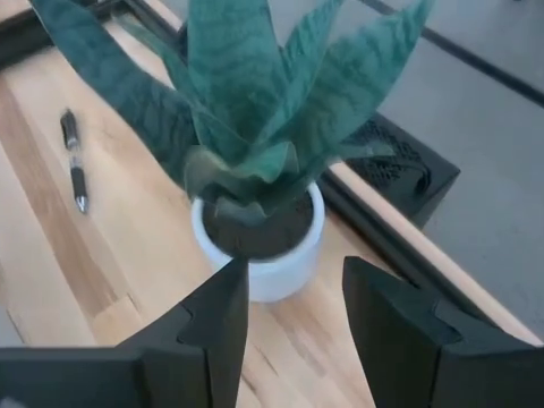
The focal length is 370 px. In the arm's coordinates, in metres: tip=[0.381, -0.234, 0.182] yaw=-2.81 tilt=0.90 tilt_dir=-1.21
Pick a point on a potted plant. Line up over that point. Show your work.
Potted plant: pixel (243, 132)
Going straight down, the gripper lands at: (285, 367)
Gap right in the image ≈ -0.022 m
Gap up in the image ≈ 0.096 m
Image right, in the arm's axes = (cos(yaw), sin(yaw)) = (cos(-2.81), sin(-2.81)) = (-0.946, -0.326)
Image up, in the arm's axes = (-sin(yaw), cos(yaw)) = (0.326, -0.946)
Move = gap right × image right + gap up × image up = -0.022 × (-0.946, -0.326) + 0.096 × (0.326, -0.946) = (0.052, -0.084) m
Target = tip + move = (0.381, -0.234) + (0.052, -0.084) = (0.433, -0.318) m
Length of the move = √(0.052² + (-0.084)²) = 0.099 m
Lined up already (within 0.02 m)? 0.099 ≥ 0.02, so no
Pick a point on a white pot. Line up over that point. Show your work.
White pot: pixel (280, 275)
Going straight down, the gripper lands at: (285, 367)
Gap right in the image ≈ -0.002 m
Gap up in the image ≈ 0.053 m
Image right, in the arm's axes = (cos(yaw), sin(yaw)) = (cos(-2.81), sin(-2.81)) = (-0.946, -0.326)
Image up, in the arm's axes = (-sin(yaw), cos(yaw)) = (0.326, -0.946)
Move = gap right × image right + gap up × image up = -0.002 × (-0.946, -0.326) + 0.053 × (0.326, -0.946) = (0.019, -0.049) m
Target = tip + move = (0.381, -0.234) + (0.019, -0.049) = (0.400, -0.283) m
Length of the move = √(0.019² + (-0.049)²) = 0.053 m
Lined up already (within 0.02 m)? 0.053 ≥ 0.02, so no
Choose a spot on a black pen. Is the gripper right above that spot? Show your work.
Black pen: pixel (69, 126)
Going straight down, the gripper lands at: (285, 367)
Gap right in the image ≈ -0.235 m
Gap up in the image ≈ 0.251 m
Image right, in the arm's axes = (cos(yaw), sin(yaw)) = (cos(-2.81), sin(-2.81)) = (-0.946, -0.326)
Image up, in the arm's axes = (-sin(yaw), cos(yaw)) = (0.326, -0.946)
Move = gap right × image right + gap up × image up = -0.235 × (-0.946, -0.326) + 0.251 × (0.326, -0.946) = (0.304, -0.161) m
Target = tip + move = (0.381, -0.234) + (0.304, -0.161) = (0.685, -0.395) m
Length of the move = √(0.304² + (-0.161)²) = 0.344 m
Lined up (within 0.02 m)? 0.344 ≥ 0.02, so no
